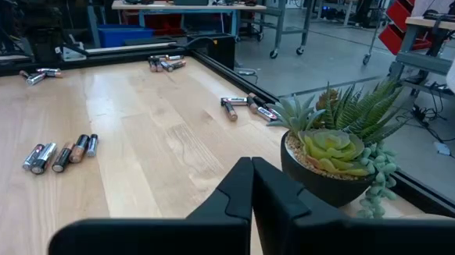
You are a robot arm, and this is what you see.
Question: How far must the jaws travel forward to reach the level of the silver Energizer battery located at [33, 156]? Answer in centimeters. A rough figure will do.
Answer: About 19 centimeters, forward only.

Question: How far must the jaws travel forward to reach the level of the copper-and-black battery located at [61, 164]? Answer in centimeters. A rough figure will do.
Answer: About 17 centimeters, forward only.

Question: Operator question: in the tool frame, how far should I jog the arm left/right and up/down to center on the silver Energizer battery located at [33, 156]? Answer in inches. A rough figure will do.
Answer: You'd move 10 inches to the left and 4 inches down.

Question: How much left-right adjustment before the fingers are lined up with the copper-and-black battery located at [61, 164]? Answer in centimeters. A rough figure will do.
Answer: Around 21 centimeters to the left.

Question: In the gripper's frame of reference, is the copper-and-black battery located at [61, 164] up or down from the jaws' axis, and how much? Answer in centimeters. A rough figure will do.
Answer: The TCP, moving up or down in the tool frame to center on the copper-and-black battery located at [61, 164], needs to go 10 centimeters down.

